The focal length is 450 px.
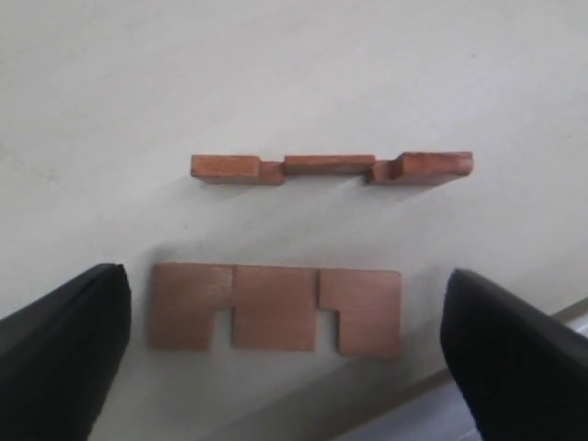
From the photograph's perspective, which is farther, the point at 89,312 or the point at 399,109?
the point at 399,109

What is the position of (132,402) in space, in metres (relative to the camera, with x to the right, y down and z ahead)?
(-0.048, 0.061, 0.138)

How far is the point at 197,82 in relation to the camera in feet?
0.48

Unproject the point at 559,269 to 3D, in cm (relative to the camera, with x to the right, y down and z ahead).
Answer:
(8.1, 2.1, 13.8)

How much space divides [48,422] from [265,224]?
7.6 centimetres

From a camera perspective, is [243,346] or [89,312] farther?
[243,346]

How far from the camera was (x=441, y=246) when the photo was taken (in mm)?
140

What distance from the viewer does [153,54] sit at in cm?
14.9

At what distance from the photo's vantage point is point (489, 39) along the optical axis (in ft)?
0.48

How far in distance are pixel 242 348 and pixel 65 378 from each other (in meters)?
0.06

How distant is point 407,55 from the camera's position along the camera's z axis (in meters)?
0.15

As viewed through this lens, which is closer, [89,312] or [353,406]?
[89,312]

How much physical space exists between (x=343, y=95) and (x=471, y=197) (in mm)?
52

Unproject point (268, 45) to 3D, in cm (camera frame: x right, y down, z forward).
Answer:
(-0.8, -5.0, 14.8)

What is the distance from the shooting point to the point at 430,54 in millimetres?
146

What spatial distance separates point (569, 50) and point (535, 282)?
74 millimetres

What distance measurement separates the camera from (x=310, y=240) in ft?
0.46

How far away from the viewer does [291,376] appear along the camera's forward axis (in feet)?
0.45

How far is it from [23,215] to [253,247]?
0.07m

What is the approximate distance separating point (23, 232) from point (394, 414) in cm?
12.6

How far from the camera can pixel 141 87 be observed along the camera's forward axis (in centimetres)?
14.8
